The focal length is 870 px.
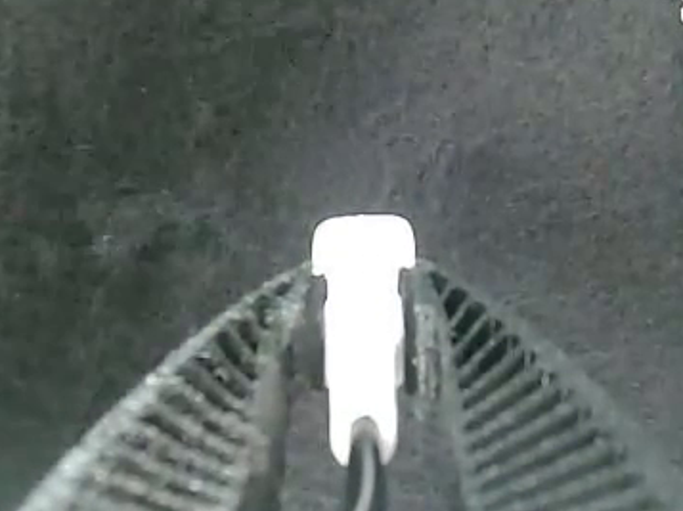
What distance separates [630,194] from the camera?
15.5 cm

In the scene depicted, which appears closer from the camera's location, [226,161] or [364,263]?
[364,263]

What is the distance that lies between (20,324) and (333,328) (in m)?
0.077

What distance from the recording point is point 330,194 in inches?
6.32

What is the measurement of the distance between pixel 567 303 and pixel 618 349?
1.3cm

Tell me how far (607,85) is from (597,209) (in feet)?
0.075

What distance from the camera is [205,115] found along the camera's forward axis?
6.30 inches

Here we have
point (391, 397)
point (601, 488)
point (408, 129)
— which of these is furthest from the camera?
point (408, 129)

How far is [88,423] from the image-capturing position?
0.577 ft

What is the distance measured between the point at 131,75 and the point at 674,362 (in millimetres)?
114

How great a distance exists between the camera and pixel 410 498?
0.170 m

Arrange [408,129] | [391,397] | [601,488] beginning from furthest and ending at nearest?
[408,129] > [391,397] > [601,488]

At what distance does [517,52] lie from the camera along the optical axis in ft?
0.496

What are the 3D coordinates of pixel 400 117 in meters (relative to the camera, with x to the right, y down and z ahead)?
(0.011, -0.025, 0.156)

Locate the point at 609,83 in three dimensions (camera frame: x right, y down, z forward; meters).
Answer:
(0.048, -0.031, 0.151)

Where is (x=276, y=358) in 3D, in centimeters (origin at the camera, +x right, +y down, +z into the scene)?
(-0.8, 1.2, 10.8)

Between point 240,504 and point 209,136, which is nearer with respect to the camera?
point 240,504

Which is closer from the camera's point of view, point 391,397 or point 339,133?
point 391,397

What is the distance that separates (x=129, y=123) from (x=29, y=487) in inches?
2.93

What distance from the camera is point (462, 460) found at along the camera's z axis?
9.3 centimetres

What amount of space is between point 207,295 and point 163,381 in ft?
0.212

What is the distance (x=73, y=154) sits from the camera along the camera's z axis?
16.4 cm

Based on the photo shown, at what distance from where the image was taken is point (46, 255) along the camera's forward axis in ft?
0.556
